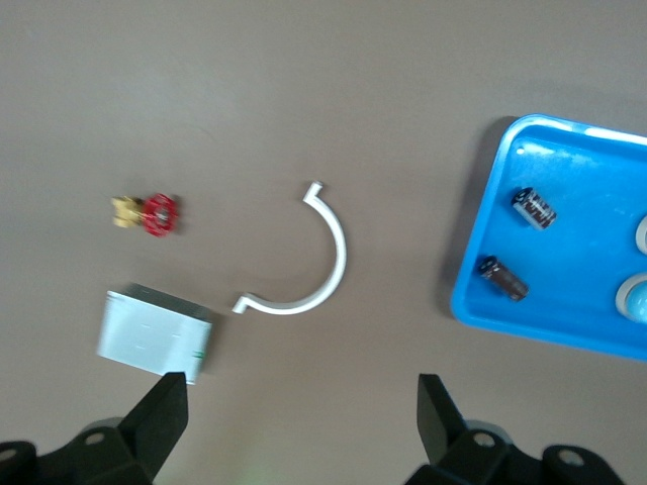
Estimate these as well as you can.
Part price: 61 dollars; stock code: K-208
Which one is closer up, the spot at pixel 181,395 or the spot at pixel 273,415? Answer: The spot at pixel 181,395
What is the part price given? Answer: The part price is 61 dollars.
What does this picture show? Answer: It shows a few small objects and a blue tray on a plain grey-brown surface, with black gripper fingers at the bottom edge.
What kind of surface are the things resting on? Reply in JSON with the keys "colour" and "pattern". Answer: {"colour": "grey-brown", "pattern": "plain"}
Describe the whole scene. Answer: A brass valve with a red handwheel, a pale box and a curved white piece lie on a plain grey-brown surface. To the right is a blue tray holding two small dark cylinders and some white, rounded items that are partly cut off by the edge of the photo. Two black gripper fingers reach in from the bottom.
